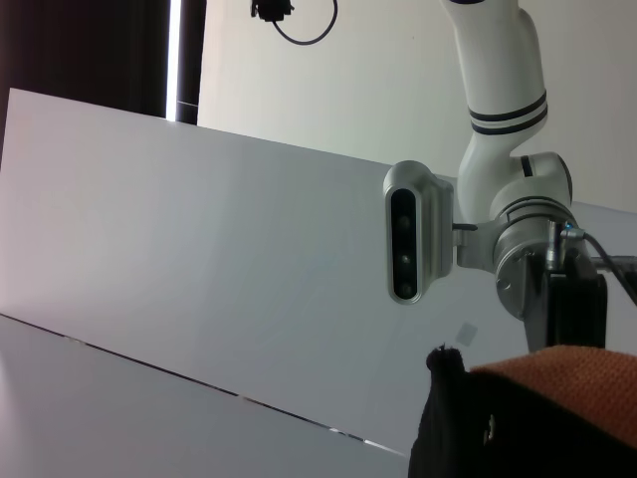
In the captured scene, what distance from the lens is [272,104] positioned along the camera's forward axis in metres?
2.011

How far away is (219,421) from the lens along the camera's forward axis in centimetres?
80.8

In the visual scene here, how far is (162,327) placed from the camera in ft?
2.963

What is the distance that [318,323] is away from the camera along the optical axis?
81.8cm

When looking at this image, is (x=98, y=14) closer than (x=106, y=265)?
No

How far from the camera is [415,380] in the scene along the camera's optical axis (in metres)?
0.783

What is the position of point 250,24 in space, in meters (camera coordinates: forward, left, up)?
(2.003, 0.201, 0.714)

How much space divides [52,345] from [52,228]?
18.0 cm

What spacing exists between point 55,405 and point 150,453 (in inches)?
6.25

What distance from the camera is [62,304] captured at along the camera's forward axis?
96.5 centimetres

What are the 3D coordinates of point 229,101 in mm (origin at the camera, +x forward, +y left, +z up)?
(2081, 281, 482)

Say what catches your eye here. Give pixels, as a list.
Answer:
- strap [567, 393]

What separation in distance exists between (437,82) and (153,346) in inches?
49.49

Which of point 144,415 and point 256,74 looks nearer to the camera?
point 144,415

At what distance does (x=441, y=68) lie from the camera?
180.0 cm

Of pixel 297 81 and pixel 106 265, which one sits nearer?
pixel 106 265

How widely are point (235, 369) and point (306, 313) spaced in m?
0.141

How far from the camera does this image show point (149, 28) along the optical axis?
277.0cm
